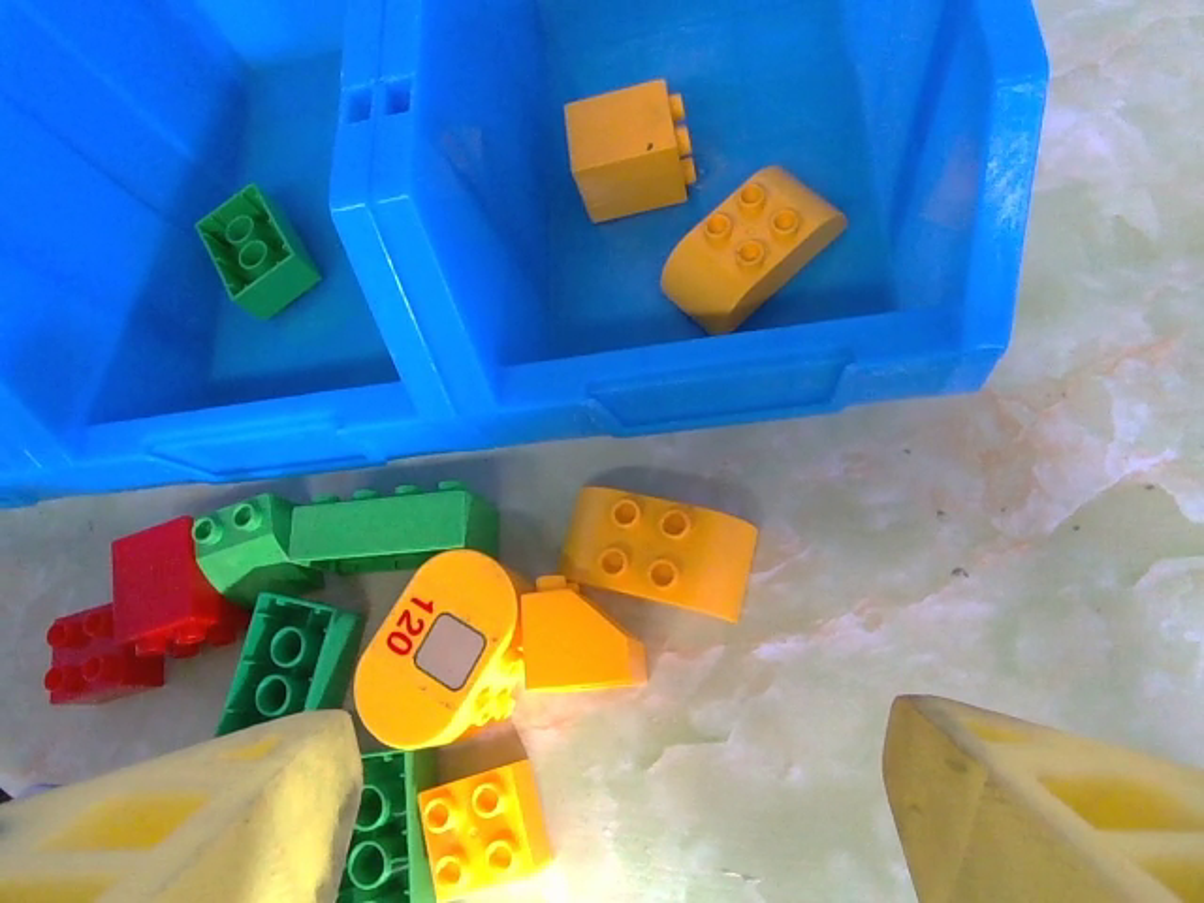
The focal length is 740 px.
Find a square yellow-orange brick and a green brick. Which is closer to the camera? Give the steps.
Square yellow-orange brick: at (629, 140), depth ~ 26.1 cm
Green brick: at (266, 268), depth ~ 29.7 cm
Compare the depths: 26.1 < 29.7
Closer: square yellow-orange brick
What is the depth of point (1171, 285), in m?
0.238
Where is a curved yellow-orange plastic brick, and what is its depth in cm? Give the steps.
Pixel: (407, 710)
Opposite edges: (395, 748), (508, 572)
Apparent size = sqrt((508 - 395)**2 + (748 - 572)**2) = 209 px
True size ~ 6.2 cm
Depth = focal length * true size / apparent size = 740 * 6.2 / 209 = 22.0 cm
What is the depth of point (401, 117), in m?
0.183
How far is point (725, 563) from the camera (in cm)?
23.0
